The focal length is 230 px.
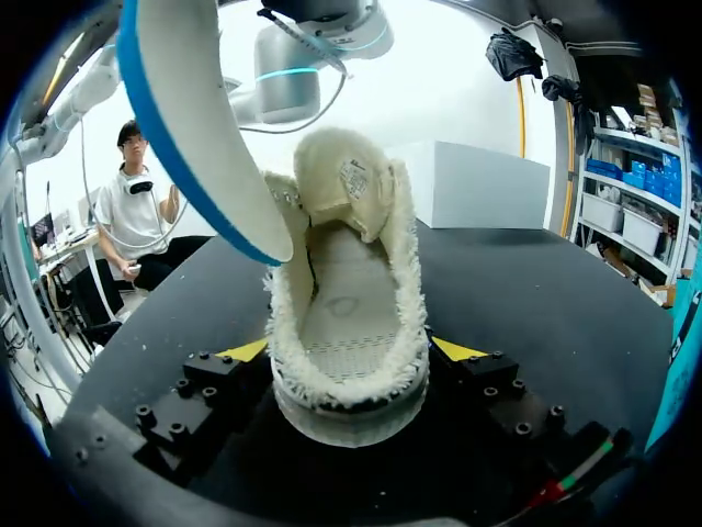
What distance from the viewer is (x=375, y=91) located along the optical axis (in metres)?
1.079

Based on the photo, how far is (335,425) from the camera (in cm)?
6.3

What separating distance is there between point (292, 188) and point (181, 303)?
0.150m

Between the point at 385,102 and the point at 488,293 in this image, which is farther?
the point at 385,102

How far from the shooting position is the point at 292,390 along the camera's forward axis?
2.50 inches

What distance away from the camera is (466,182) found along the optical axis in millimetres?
326

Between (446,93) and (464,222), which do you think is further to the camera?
(446,93)

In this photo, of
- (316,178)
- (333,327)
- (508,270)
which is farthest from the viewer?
(508,270)

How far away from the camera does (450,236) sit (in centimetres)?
32.1

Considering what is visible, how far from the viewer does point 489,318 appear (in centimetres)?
14.9

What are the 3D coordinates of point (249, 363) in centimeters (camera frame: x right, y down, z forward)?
(-4.1, 4.0, 7.8)

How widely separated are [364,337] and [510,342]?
10.2 centimetres

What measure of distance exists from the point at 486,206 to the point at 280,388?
0.403 metres

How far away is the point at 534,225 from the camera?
1.209 ft

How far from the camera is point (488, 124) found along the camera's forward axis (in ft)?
3.213

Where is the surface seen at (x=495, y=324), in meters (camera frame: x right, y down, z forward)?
(0.105, 0.046, 0.142)

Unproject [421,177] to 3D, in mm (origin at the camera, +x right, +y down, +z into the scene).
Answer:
(120, -147, 371)

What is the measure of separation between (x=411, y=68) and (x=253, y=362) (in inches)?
58.78

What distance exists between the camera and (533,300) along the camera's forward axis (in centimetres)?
16.2

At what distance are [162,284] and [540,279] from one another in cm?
43.2

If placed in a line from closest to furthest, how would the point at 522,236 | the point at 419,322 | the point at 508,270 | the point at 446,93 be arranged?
the point at 419,322
the point at 508,270
the point at 522,236
the point at 446,93

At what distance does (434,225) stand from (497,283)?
0.181 metres

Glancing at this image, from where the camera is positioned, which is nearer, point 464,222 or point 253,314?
point 253,314
